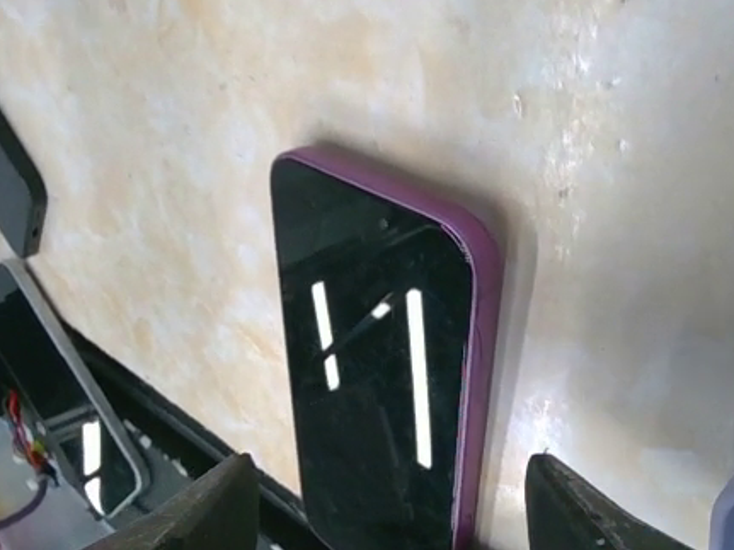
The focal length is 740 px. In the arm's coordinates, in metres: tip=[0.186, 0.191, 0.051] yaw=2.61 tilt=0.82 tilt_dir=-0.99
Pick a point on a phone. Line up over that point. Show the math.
Phone: pixel (389, 261)
Where the gripper would land: (519, 384)
Error right in the picture ≈ -0.034 m
Error up in the picture ≈ 0.026 m
Picture right, in the arm's axes = (cos(yaw), sin(yaw)) = (cos(2.61), sin(2.61)) = (-0.862, 0.507)
Picture up, in the arm's axes = (-sin(yaw), cos(yaw)) = (-0.507, -0.862)
Move = error right × picture right + error up × picture up = -0.034 × (-0.862, 0.507) + 0.026 × (-0.507, -0.862) = (0.016, -0.040) m
New position = tip + move = (0.186, 0.191) + (0.016, -0.040) = (0.202, 0.151) m
Distance to move = √(0.016² + (-0.040)²) = 0.043 m
Lined up before the move (within 0.02 m)? 0.043 ≥ 0.02, so no
